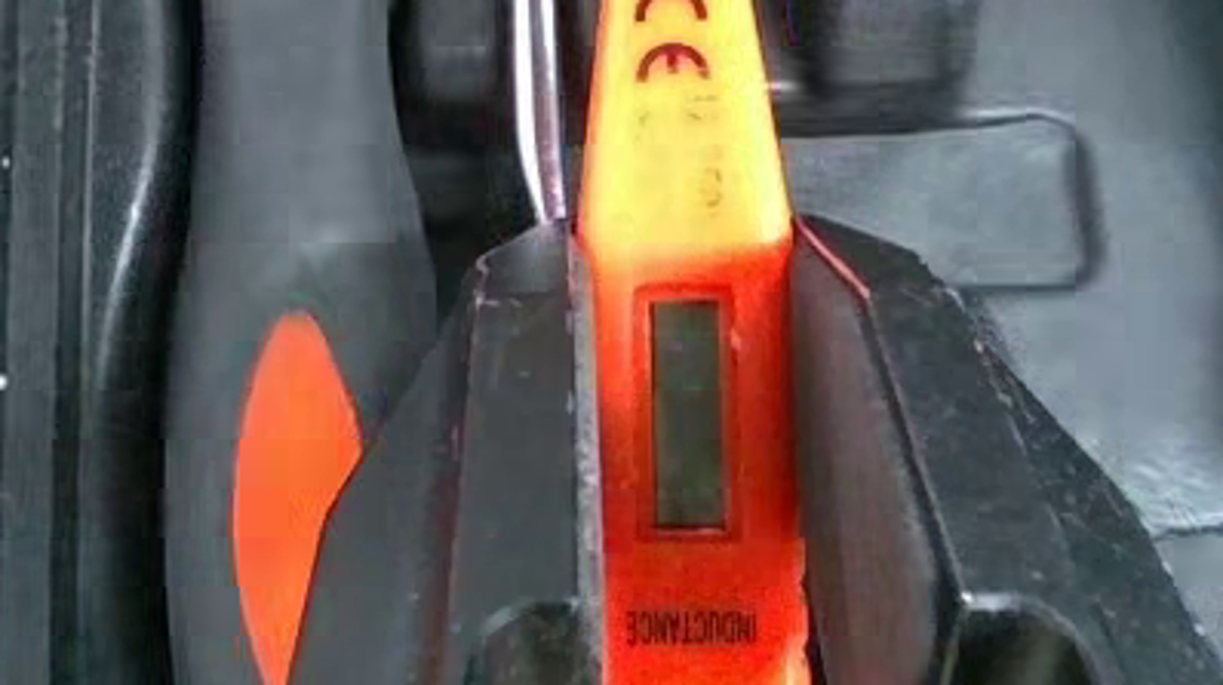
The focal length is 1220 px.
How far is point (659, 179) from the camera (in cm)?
9.1
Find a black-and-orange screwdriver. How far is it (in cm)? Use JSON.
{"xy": [290, 382], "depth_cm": 9.5}
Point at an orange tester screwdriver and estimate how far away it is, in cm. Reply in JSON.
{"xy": [680, 228], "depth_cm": 9.0}
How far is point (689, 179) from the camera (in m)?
0.091
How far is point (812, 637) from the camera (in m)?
0.087
